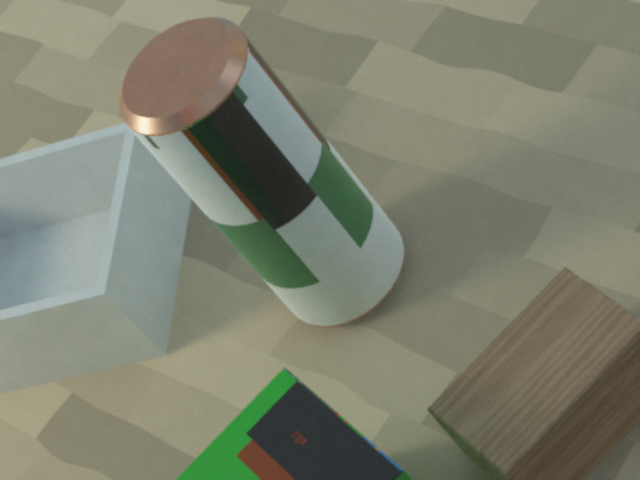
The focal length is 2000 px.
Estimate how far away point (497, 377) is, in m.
0.687
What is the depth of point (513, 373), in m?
0.685
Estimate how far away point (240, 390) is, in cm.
79.2
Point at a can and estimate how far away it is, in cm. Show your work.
Location: (261, 170)
Edge pixels: (208, 216), (318, 130)
Span in the image = √((318 - 208)² + (216 - 130)²) = 140 px
Real span ≈ 5.2 cm
Distance = focal length × real span / span in the image = 2000 × 5.2 / 140 = 74.3 cm
